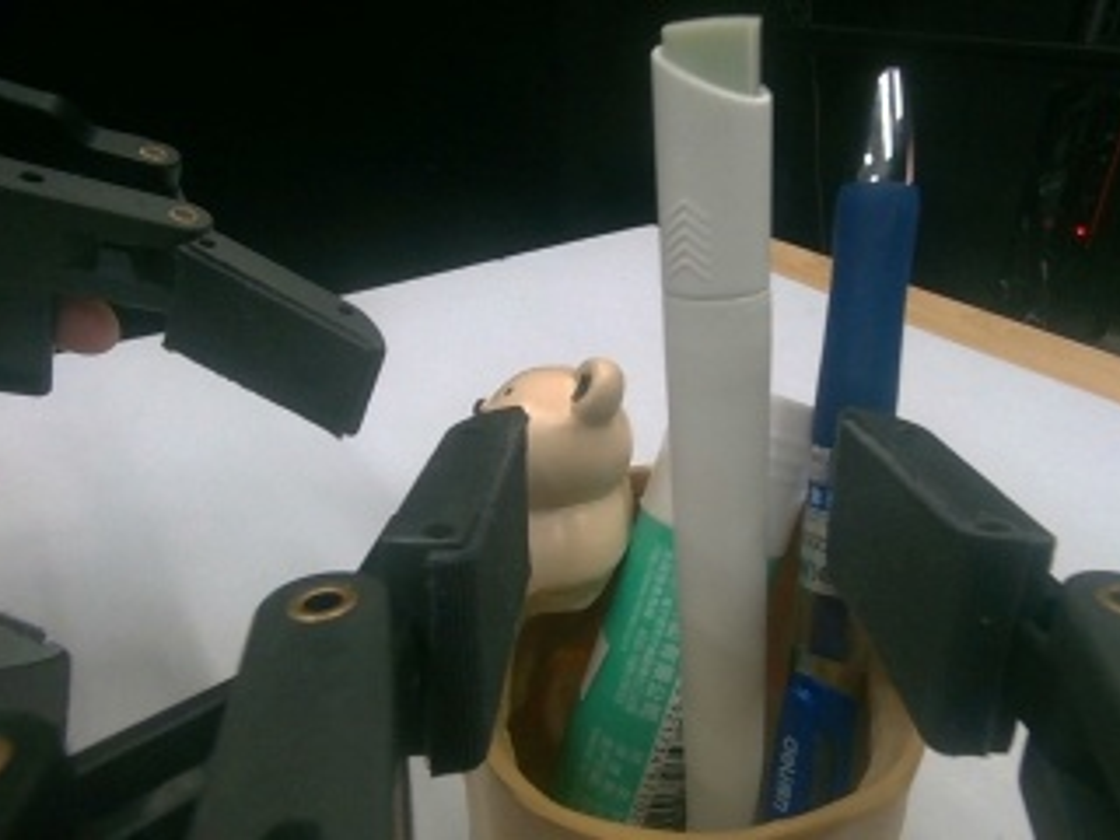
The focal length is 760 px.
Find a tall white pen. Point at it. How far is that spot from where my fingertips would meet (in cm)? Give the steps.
Where the fingertips would meet: at (663, 464), depth ≈ 11.2 cm
Tall white pen: at (712, 99), depth ≈ 7.6 cm
Forward = object depth - fingertip depth = 7.6 - 11.2 = -3.6 cm
Right of the fingertips ≈ 0.2 cm
Down from the fingertips ≈ -3.9 cm
Straight-line distance = sqrt(forward^2 + right^2 + down^2) = sqrt((-3.6)^2 + 0.2^2 + (-3.9)^2) = 5.3 cm
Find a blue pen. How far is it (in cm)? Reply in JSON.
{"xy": [810, 771], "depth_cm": 11.3}
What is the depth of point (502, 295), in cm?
42.5
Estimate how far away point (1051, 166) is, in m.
1.689
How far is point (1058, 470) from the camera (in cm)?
28.3
